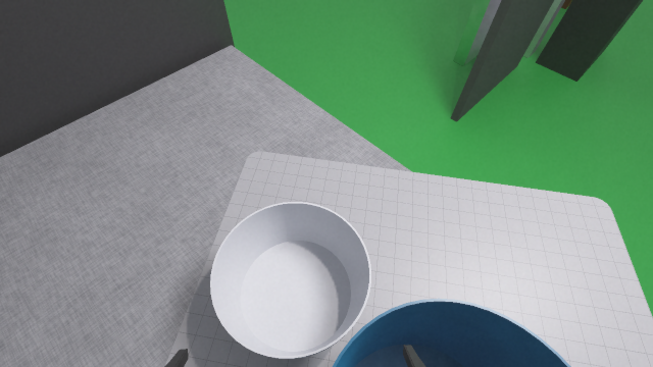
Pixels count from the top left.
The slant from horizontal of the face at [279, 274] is 0°.
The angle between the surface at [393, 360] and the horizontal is 0°.
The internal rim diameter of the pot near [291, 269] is 117 mm.
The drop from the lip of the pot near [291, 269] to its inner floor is 52 mm.
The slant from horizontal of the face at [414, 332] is 85°.
